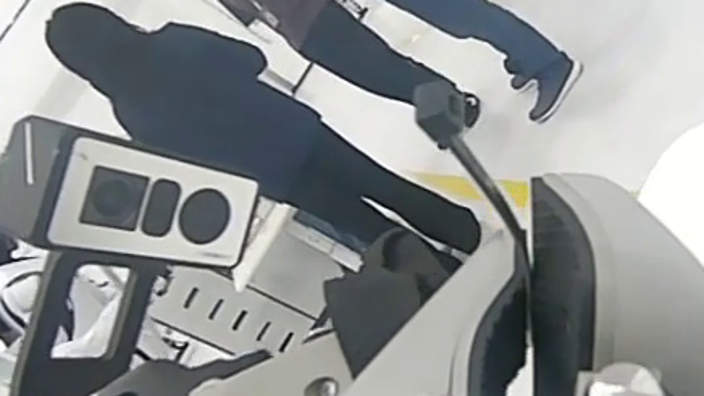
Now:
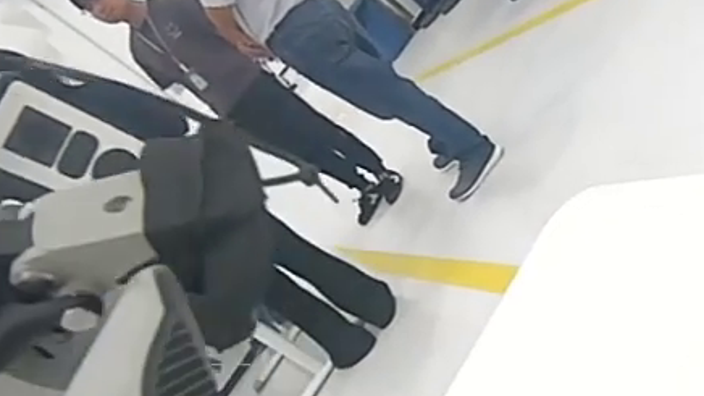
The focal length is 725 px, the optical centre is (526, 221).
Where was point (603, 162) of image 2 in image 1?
[690, 74]
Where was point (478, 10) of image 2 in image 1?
out of view
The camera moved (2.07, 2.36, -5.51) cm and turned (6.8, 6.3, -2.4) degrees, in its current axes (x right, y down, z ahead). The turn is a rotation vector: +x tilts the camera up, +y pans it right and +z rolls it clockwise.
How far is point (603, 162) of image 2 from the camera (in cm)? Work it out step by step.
Same point in image 1: (690, 74)
Lens distortion: small
Without the rotation = (690, 74) rotated by (-6.8, -6.3, 2.4) degrees = (610, 169)
Parallax in x = 610 - 603 = 7 px, too small to triangulate
Depth by eye: about 231.1 cm
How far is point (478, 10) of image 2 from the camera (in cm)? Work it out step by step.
Same point in image 1: out of view, so can't triangulate
Depth by eye: about 491.0 cm
